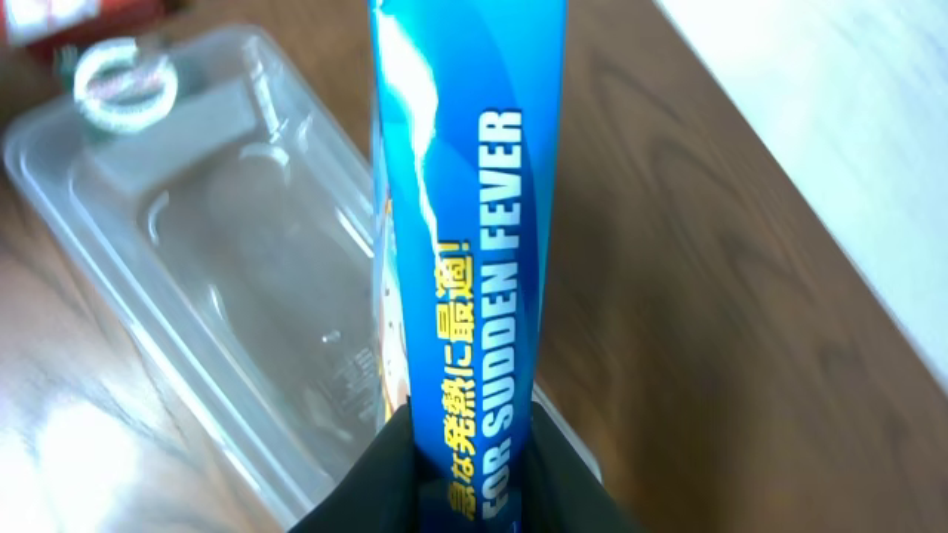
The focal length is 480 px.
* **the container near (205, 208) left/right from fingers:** Left: 17.8 centimetres.
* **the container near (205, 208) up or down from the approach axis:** Down.
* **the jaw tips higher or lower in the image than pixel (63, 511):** Higher.
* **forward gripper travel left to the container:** 23.2 centimetres.
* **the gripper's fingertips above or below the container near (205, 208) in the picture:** Below.
